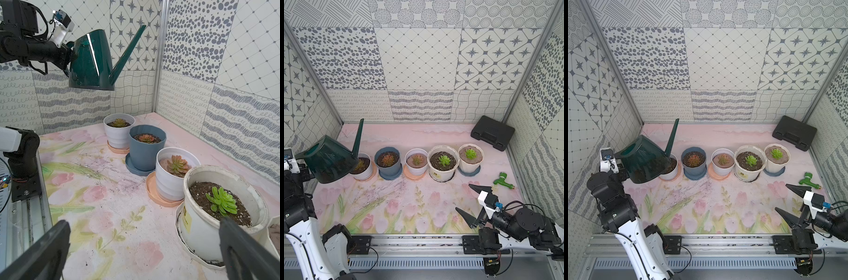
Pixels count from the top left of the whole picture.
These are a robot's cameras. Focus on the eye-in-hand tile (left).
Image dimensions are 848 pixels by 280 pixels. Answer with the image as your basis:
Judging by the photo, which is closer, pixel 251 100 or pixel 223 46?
pixel 251 100

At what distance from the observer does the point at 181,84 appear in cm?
89.1

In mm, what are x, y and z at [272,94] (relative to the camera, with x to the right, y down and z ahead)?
(484, -154, 559)

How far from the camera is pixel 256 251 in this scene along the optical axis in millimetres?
66

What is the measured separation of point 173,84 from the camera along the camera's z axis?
0.937 metres

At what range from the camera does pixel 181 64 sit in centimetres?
86.0

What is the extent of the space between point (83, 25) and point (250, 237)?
0.853 m

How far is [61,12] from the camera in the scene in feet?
1.534

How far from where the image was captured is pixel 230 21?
0.618m

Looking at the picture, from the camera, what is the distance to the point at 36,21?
412 millimetres

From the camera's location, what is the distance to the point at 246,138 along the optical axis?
2.184 feet

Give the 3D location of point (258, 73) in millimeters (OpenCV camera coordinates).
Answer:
(448, -236, 580)

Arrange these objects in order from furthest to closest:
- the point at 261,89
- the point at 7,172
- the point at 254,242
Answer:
the point at 261,89 → the point at 7,172 → the point at 254,242

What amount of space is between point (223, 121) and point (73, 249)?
28.69 inches

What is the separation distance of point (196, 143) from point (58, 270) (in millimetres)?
782

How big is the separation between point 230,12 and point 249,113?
385 millimetres

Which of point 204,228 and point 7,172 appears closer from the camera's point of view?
point 204,228

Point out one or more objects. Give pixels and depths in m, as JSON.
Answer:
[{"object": "dark green watering can", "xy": [90, 63], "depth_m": 0.463}]
